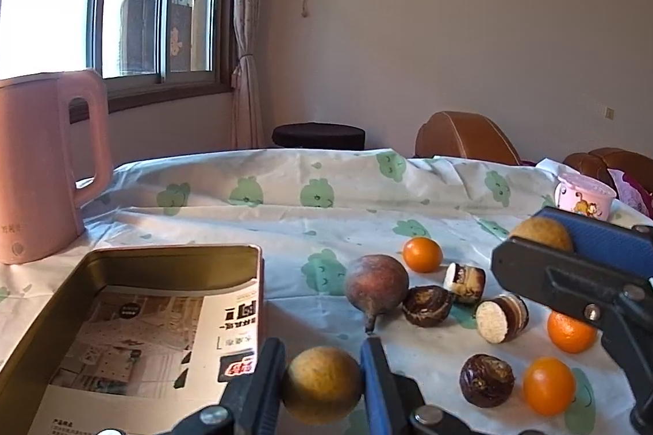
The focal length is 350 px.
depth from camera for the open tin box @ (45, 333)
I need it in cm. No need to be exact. approx. 17 cm
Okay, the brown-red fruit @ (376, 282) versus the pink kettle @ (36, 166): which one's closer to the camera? the brown-red fruit
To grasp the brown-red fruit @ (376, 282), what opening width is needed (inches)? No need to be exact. approx. 2 in
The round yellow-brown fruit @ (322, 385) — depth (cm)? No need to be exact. approx. 10 cm
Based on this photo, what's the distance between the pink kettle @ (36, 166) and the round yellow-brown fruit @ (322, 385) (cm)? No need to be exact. approx. 39 cm
